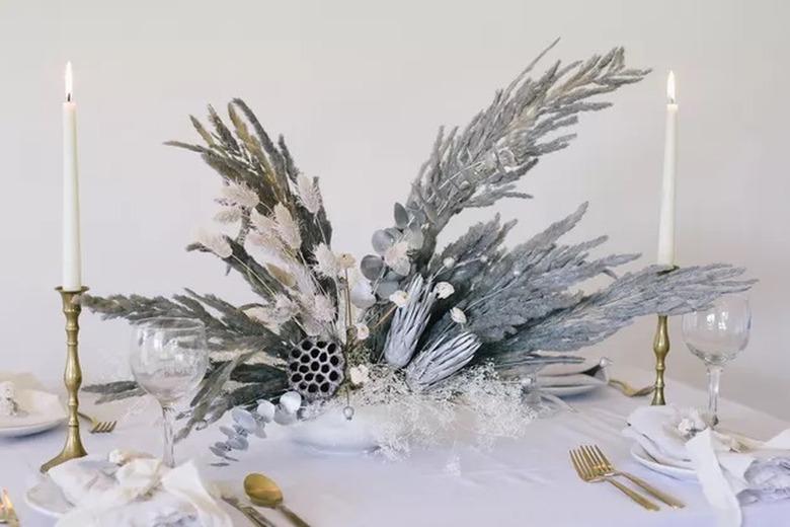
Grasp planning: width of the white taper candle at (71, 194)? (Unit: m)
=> about 0.018 metres
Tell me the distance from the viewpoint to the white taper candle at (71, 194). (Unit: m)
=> about 1.681 metres
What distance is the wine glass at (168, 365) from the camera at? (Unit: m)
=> about 1.632 metres
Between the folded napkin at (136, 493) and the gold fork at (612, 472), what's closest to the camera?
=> the folded napkin
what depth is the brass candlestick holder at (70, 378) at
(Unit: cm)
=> about 170.2 centimetres
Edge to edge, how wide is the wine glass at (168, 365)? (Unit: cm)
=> about 8.3 centimetres
